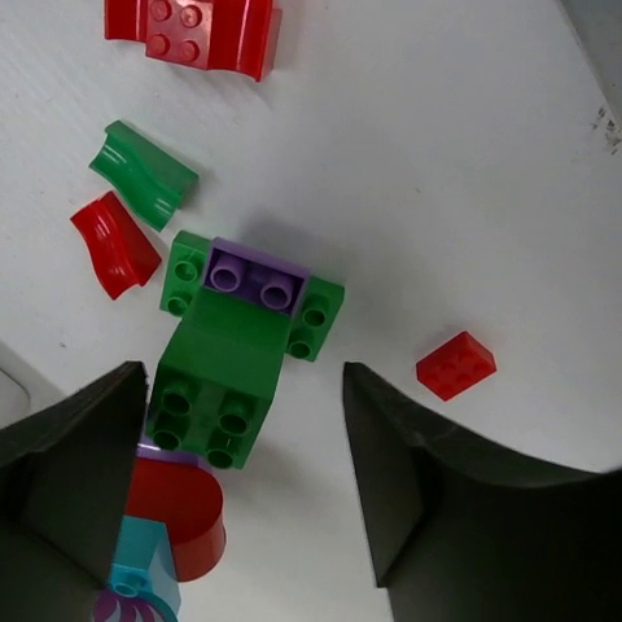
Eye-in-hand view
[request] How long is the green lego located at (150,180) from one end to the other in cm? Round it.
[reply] 3
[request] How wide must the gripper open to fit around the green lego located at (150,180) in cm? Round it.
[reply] 2
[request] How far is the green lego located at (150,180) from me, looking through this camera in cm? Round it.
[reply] 16
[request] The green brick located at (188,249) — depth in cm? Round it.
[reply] 18
